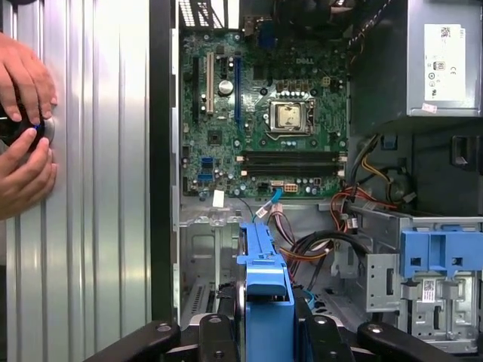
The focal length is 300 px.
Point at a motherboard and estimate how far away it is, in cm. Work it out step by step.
Pixel: (264, 111)
Opposite edges: (264, 38), (264, 196)
Size in the image = 196 - 38 = 158 px
True size ≈ 23.2 cm
Distance = focal length · true size / size in the image = 300 · 23.2 / 158 = 44.1 cm
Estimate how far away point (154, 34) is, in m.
0.281
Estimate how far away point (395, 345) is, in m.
0.096
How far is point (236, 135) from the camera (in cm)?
44.5
